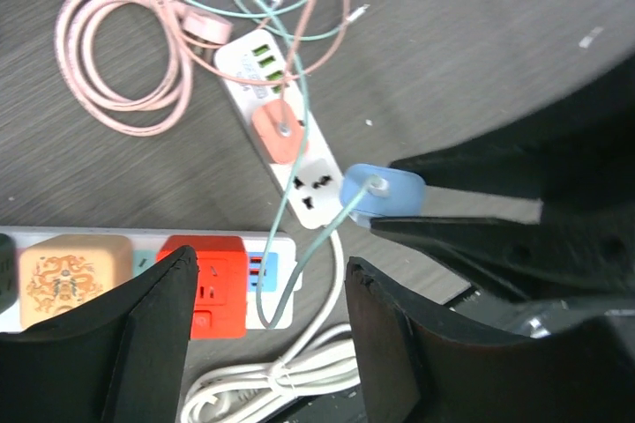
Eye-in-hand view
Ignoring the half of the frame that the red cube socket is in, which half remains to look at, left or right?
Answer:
right
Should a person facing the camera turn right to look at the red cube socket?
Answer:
yes
